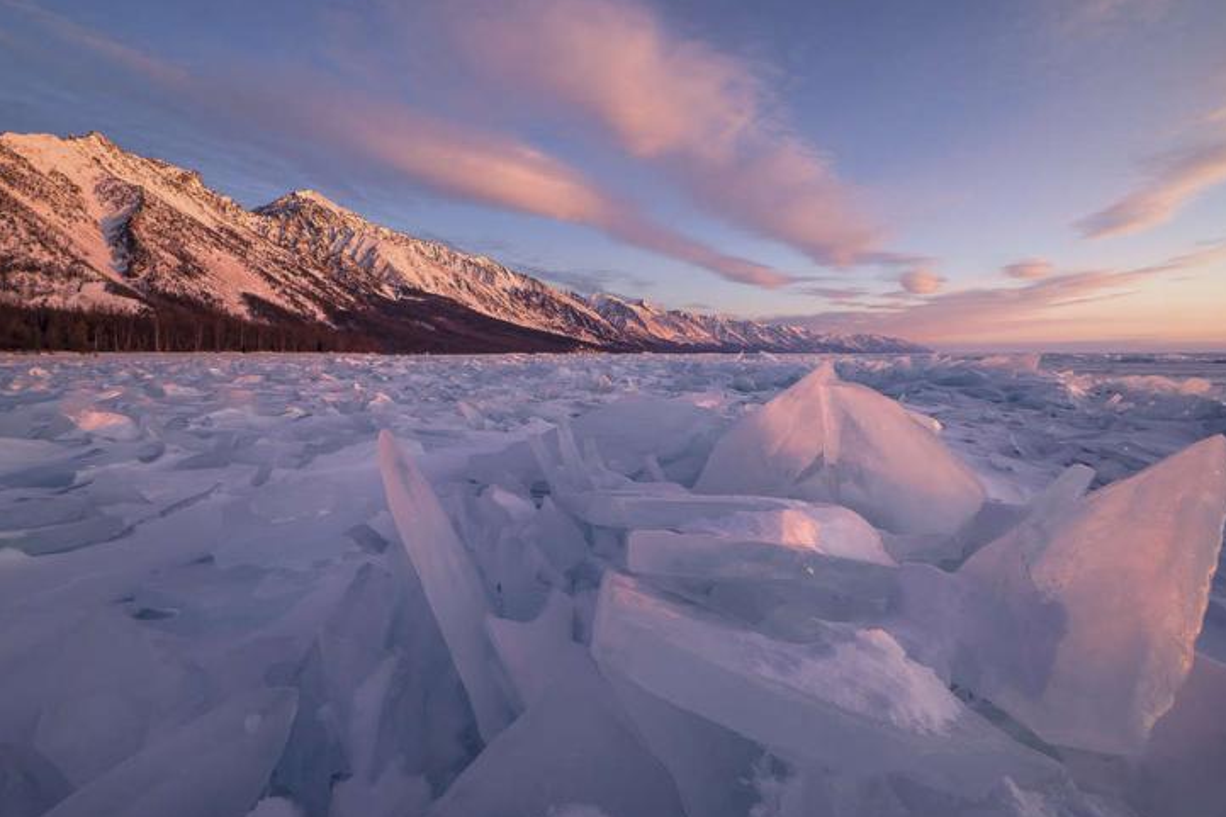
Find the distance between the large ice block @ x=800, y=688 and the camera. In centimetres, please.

Depth: 121.3 centimetres.

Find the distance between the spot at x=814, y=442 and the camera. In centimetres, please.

Depth: 126.9 centimetres.

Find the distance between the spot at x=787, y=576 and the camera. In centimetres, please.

Depth: 123.0 centimetres.

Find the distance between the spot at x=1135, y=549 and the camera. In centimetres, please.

Depth: 122.3 centimetres.

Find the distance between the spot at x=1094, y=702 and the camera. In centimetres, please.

Depth: 121.8 centimetres.

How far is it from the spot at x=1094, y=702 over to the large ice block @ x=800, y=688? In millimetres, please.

Straight line: 536 millimetres.

